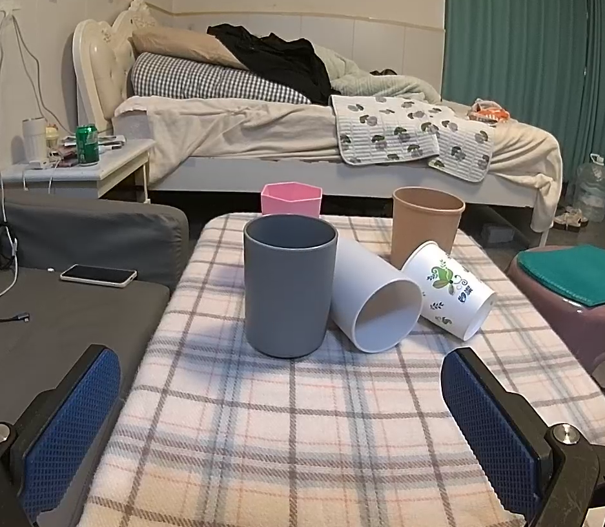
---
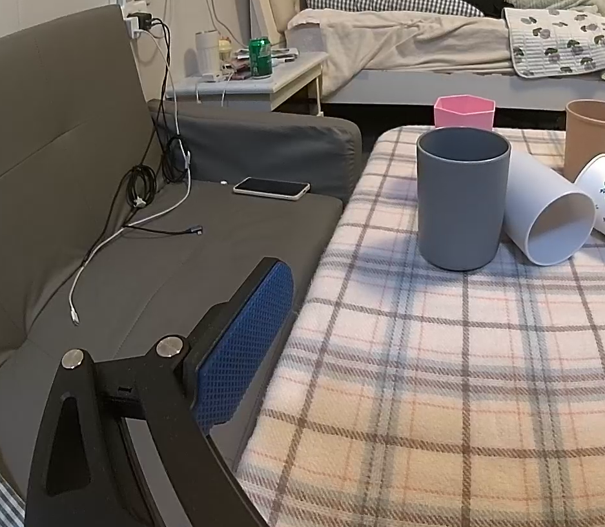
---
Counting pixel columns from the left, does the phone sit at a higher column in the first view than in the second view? no
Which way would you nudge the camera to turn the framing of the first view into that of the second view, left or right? left
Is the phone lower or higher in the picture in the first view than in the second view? lower
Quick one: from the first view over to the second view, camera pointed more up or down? down
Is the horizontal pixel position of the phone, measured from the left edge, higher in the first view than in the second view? no
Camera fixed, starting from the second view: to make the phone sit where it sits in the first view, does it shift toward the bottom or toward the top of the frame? toward the bottom
